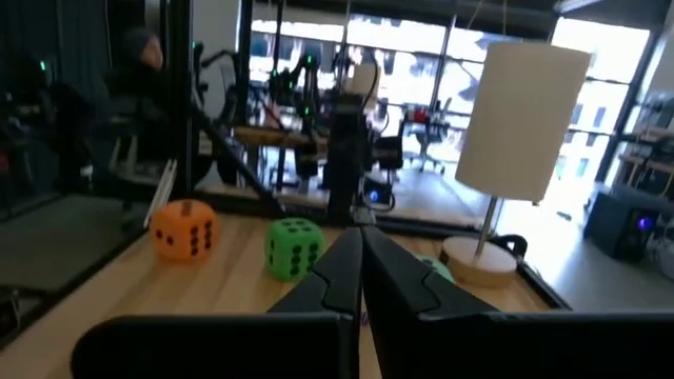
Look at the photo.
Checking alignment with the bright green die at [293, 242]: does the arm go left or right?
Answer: left
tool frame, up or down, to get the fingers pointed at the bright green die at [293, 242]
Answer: down
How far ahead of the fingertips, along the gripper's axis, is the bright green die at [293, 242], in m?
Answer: 0.372 meters
